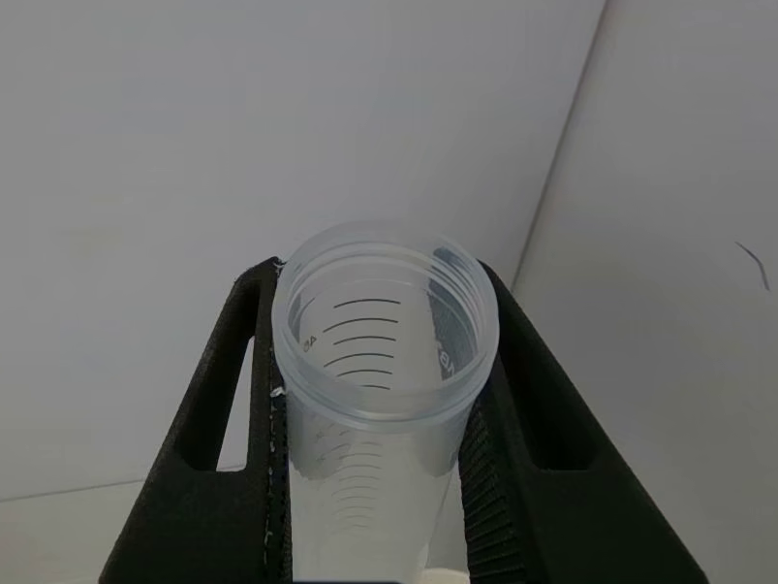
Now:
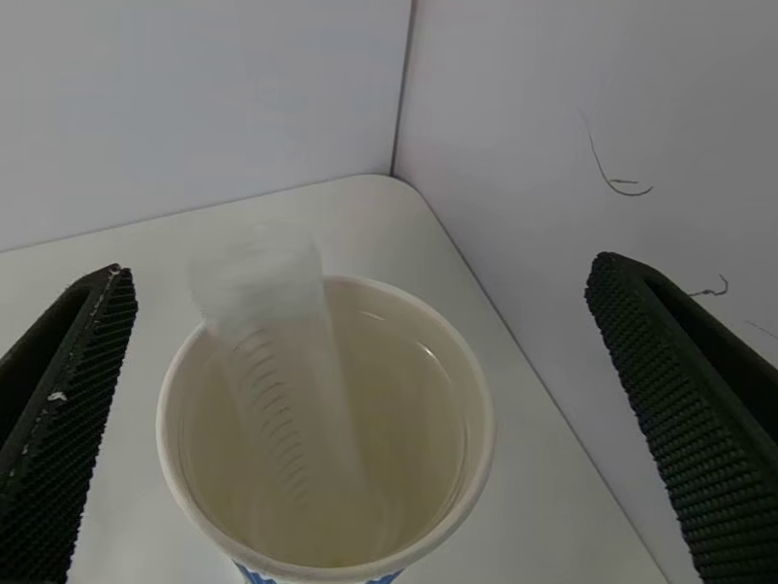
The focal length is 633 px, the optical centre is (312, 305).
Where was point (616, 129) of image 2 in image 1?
hidden
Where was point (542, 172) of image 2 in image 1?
hidden
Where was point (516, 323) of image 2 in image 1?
hidden
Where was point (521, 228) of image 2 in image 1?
hidden
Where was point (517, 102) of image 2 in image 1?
hidden
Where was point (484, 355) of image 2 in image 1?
out of view
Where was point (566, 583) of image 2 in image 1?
out of view
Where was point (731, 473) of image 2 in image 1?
on the gripper
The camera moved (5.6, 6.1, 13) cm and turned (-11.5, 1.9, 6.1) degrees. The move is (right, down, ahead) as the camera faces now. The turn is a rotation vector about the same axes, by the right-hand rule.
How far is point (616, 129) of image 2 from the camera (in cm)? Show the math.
Same point in image 1: hidden, so can't triangulate
Depth by eye ~ 17.8 cm
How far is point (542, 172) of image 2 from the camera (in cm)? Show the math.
Same point in image 1: hidden, so can't triangulate
Depth by eye ~ 21.7 cm
